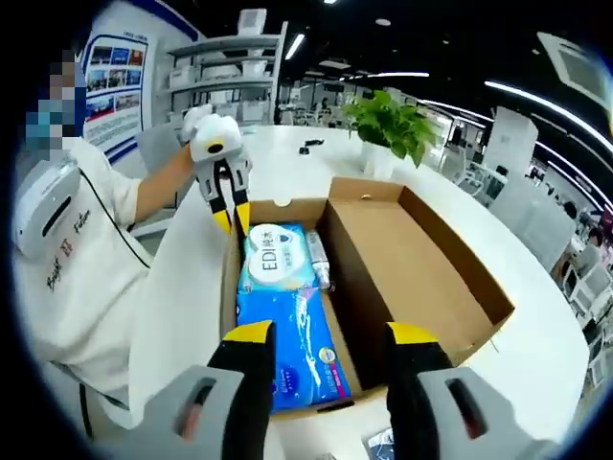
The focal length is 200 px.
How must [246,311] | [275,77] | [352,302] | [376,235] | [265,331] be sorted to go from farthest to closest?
[275,77], [376,235], [352,302], [246,311], [265,331]

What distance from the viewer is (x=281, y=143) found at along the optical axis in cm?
101.0

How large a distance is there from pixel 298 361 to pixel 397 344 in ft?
0.364

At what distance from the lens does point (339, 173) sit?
71.5cm

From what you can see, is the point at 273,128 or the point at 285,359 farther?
the point at 273,128

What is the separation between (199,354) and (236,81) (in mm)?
2444

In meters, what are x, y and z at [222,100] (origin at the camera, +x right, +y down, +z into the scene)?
(-1.784, -2.371, 2.661)

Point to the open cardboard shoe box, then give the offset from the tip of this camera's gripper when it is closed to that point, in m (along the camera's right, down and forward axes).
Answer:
(431,278), offset (0.126, 0.001, 0.099)

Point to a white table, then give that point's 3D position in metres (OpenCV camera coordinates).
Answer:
[182,287], at (-0.224, 0.086, 0.256)

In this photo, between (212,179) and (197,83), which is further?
(197,83)

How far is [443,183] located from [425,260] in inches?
35.14

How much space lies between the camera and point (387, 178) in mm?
756

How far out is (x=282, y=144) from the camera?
3.233ft

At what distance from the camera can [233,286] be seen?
20.8 centimetres

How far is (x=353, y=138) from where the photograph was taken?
4.658 ft

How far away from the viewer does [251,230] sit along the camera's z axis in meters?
0.293

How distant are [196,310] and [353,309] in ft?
0.727

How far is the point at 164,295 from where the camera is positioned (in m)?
0.235

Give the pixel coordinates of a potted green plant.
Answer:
(391, 125)

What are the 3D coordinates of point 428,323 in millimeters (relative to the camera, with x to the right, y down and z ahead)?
(107, 91, 171)
